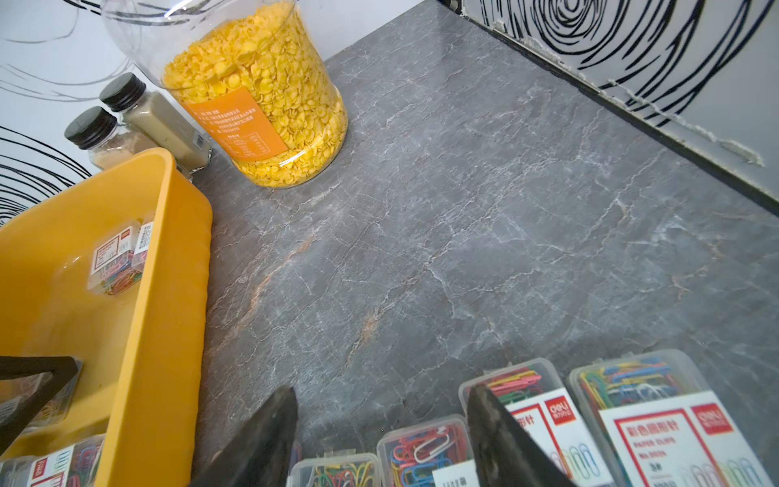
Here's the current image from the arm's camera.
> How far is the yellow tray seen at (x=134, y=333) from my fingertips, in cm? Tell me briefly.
Something like 17.4 centimeters.
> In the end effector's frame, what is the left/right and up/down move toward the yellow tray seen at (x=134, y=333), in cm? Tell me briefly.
Move 15.7 centimeters to the left and 3.6 centimeters down.
